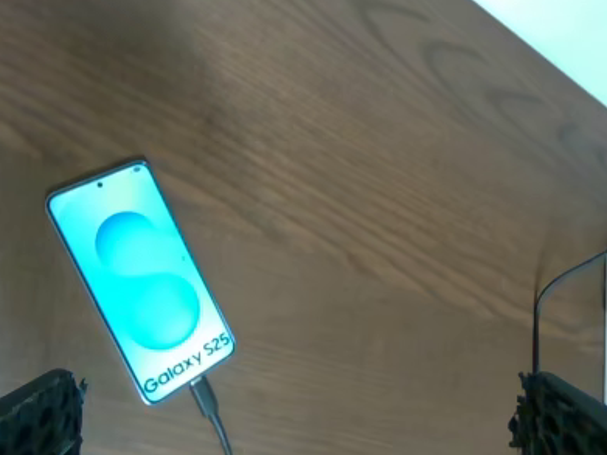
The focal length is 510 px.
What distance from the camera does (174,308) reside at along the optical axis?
330 mm

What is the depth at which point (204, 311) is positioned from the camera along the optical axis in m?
0.34

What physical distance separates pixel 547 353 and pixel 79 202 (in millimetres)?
504

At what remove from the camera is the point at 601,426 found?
2.80 inches

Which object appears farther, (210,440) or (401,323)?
(401,323)

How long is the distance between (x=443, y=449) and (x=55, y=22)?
461 millimetres

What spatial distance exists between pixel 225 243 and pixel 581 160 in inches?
20.50

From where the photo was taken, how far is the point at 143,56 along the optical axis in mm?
353

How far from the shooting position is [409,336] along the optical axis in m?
0.45

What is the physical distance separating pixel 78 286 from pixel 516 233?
0.45 metres

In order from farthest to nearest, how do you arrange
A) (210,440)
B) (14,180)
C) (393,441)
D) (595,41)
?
(595,41) > (393,441) > (210,440) > (14,180)

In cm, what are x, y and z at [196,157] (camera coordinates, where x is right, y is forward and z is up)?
(-7.8, 36.5, 5.1)

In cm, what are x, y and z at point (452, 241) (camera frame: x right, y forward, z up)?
(14.7, 50.1, -1.4)

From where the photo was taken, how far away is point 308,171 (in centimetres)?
41.7

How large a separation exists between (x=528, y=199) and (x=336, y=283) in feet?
0.97

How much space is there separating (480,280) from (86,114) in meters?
0.40

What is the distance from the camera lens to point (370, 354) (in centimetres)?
42.6

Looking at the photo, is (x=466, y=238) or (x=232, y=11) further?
(x=466, y=238)

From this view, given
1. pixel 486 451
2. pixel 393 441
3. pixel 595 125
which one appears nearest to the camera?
pixel 393 441

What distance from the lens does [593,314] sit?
62.4 cm

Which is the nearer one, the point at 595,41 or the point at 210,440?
the point at 210,440

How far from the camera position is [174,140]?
357 mm

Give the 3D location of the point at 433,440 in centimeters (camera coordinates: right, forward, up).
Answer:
(11.6, 45.2, -19.0)
